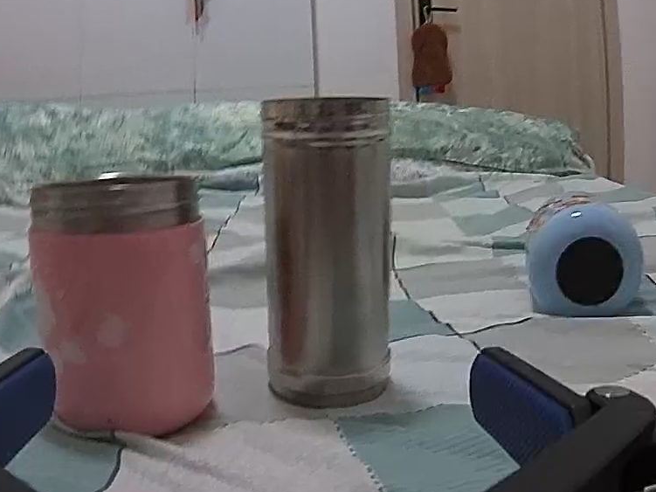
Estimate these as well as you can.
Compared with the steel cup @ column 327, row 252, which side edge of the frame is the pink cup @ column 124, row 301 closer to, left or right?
left

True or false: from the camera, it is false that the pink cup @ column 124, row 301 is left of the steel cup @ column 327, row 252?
false

